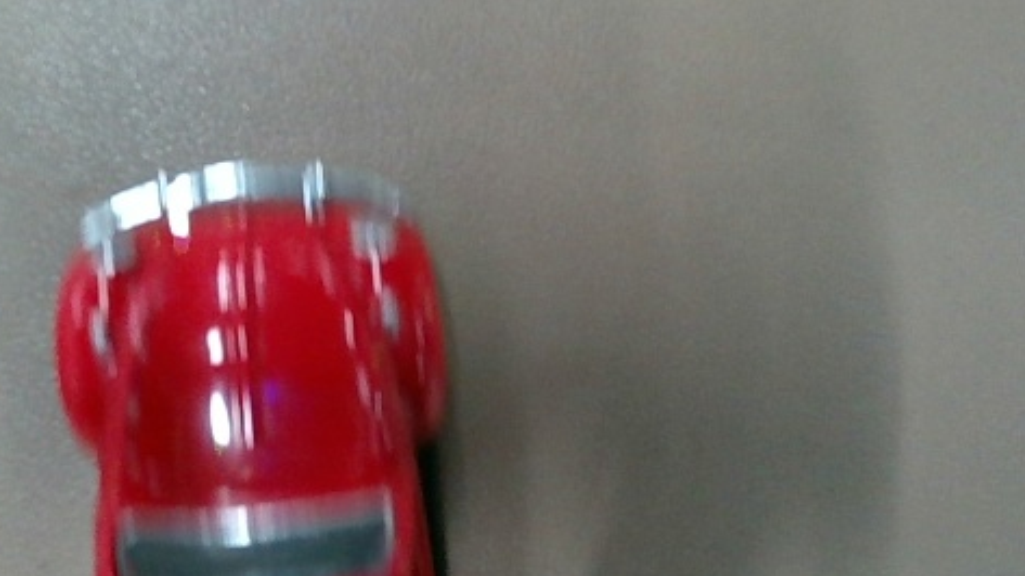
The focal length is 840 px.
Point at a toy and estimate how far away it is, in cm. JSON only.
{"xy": [250, 358], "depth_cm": 10.2}
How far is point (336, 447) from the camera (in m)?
0.104
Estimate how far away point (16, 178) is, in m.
0.111
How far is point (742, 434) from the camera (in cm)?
12.4
